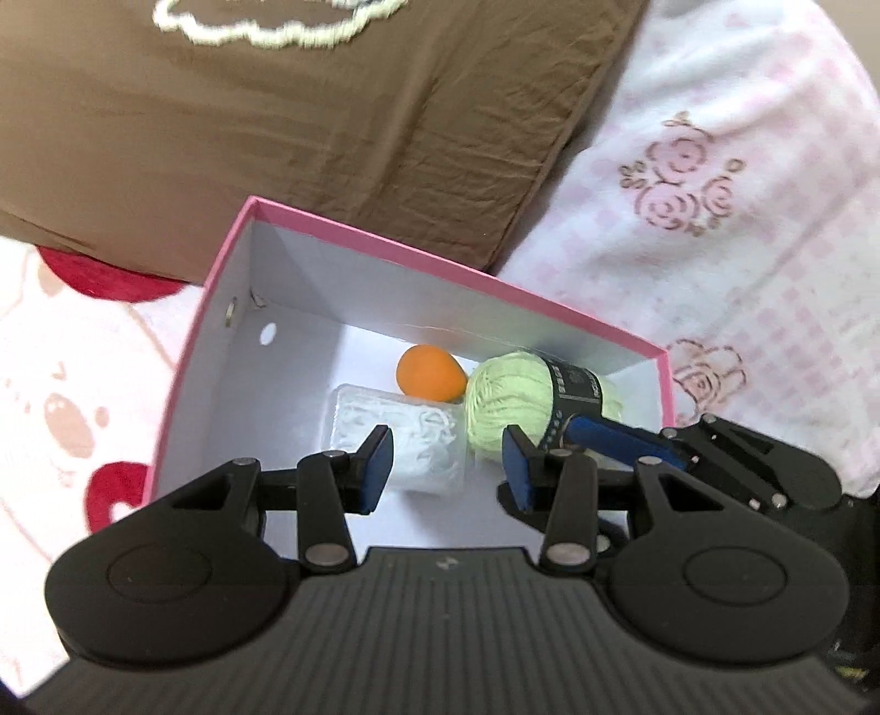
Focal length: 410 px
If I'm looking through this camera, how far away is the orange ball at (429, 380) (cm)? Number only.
26.7
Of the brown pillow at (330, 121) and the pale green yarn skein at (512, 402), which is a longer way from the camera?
pale green yarn skein
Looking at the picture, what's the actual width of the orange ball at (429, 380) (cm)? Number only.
4.9
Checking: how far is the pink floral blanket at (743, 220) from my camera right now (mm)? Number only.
199
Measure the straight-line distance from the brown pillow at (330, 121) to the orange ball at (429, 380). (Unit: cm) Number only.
16.8
